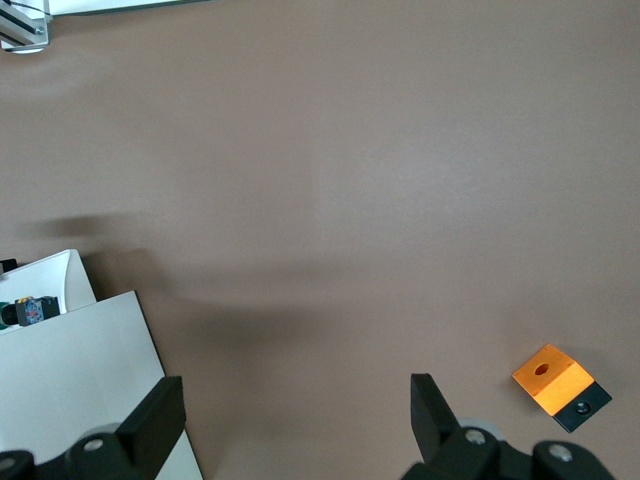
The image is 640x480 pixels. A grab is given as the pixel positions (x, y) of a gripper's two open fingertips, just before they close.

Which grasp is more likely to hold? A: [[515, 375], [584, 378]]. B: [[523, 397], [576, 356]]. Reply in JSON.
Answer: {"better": "B", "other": "finger_hits_object"}

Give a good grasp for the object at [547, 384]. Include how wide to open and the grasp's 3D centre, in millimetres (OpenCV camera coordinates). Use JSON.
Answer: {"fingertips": [[536, 407], [584, 366]], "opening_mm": 84, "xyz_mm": [320, 196, 515]}

